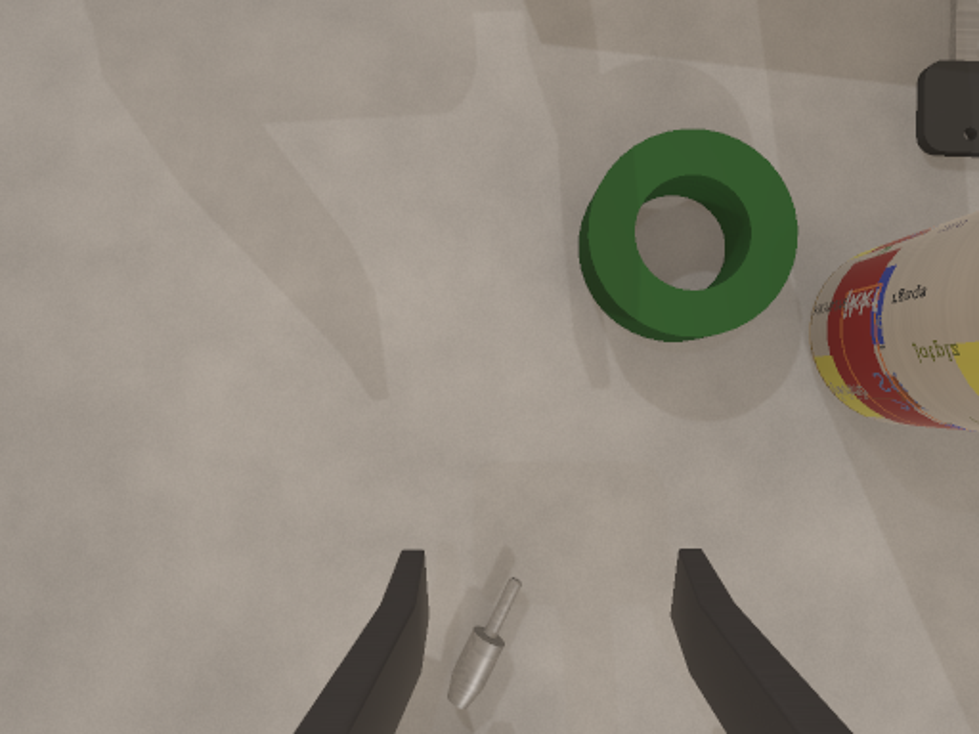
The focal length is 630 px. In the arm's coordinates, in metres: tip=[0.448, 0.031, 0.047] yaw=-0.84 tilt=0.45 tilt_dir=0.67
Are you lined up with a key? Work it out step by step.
Key: pixel (951, 90)
Going straight down, the gripper lands at: (535, 539)
Offset right in the picture ≈ 0.127 m
Offset up in the picture ≈ 0.134 m
Picture right, in the arm's axes = (cos(yaw), sin(yaw)) = (cos(-0.84), sin(-0.84)) = (0.667, -0.745)
Picture up, in the arm's axes = (-sin(yaw), cos(yaw)) = (0.745, 0.667)
Move = offset right × picture right + offset up × picture up = 0.127 × (0.667, -0.745) + 0.134 × (0.745, 0.667) = (0.185, -0.005) m
New position = tip + move = (0.448, 0.031) + (0.185, -0.005) = (0.633, 0.026) m
Distance to move = √(0.185² + (-0.005)²) = 0.185 m
Lined up (within 0.02 m)? 0.185 ≥ 0.02, so no
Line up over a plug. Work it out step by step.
Plug: pixel (480, 652)
Going straight down, the gripper lands at: (535, 539)
Offset right in the picture ≈ -0.017 m
Offset up in the picture ≈ -0.029 m
Picture right, in the arm's axes = (cos(yaw), sin(yaw)) = (cos(-0.84), sin(-0.84)) = (0.667, -0.745)
Picture up, in the arm's axes = (-sin(yaw), cos(yaw)) = (0.745, 0.667)
Move = offset right × picture right + offset up × picture up = -0.017 × (0.667, -0.745) + (-0.029) × (0.745, 0.667) = (-0.033, -0.007) m
New position = tip + move = (0.448, 0.031) + (-0.033, -0.007) = (0.415, 0.024) m
Distance to move = √((-0.033)² + (-0.007)²) = 0.034 m
Lined up before the move (within 0.02 m)? 0.034 ≥ 0.02, so no
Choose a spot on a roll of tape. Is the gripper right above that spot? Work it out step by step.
Roll of tape: pixel (739, 215)
Going straight down, the gripper lands at: (535, 539)
Offset right in the picture ≈ 0.057 m
Offset up in the picture ≈ 0.094 m
Picture right, in the arm's axes = (cos(yaw), sin(yaw)) = (cos(-0.84), sin(-0.84)) = (0.667, -0.745)
Picture up, in the arm's axes = (-sin(yaw), cos(yaw)) = (0.745, 0.667)
Move = offset right × picture right + offset up × picture up = 0.057 × (0.667, -0.745) + 0.094 × (0.745, 0.667) = (0.108, 0.020) m
New position = tip + move = (0.448, 0.031) + (0.108, 0.020) = (0.556, 0.051) m
Distance to move = √(0.108² + 0.020²) = 0.110 m
Lined up (within 0.02 m)? 0.110 ≥ 0.02, so no
